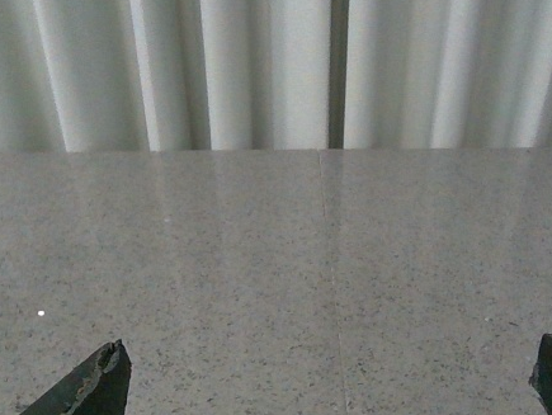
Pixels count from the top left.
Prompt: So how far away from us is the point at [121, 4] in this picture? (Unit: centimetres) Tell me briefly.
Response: The point at [121, 4] appears at a camera distance of 63.8 cm.

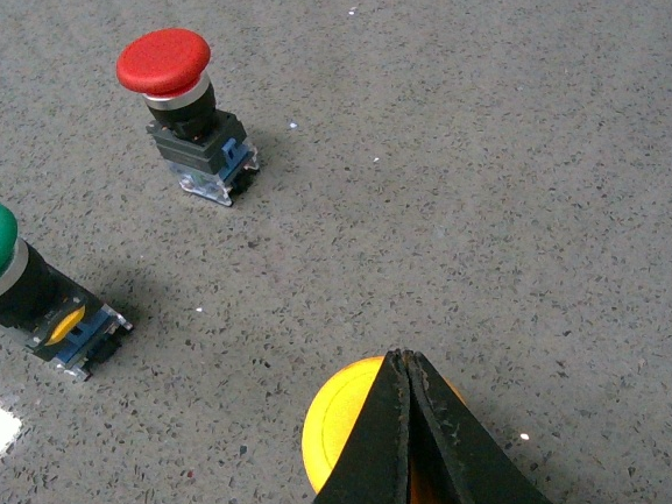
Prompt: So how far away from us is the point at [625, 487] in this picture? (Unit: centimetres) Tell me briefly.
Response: The point at [625, 487] appears at a camera distance of 14.7 cm.

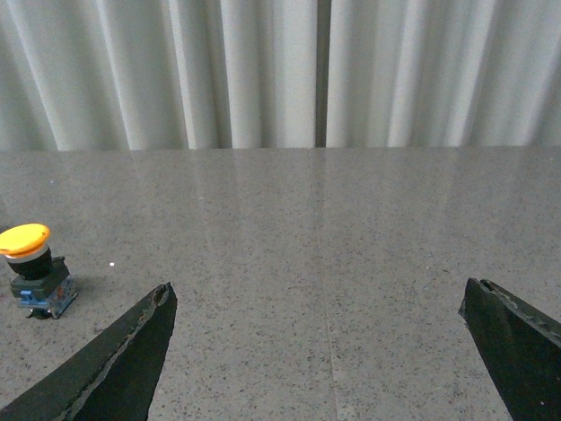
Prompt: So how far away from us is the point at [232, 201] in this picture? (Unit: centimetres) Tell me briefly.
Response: The point at [232, 201] appears at a camera distance of 47.8 cm.

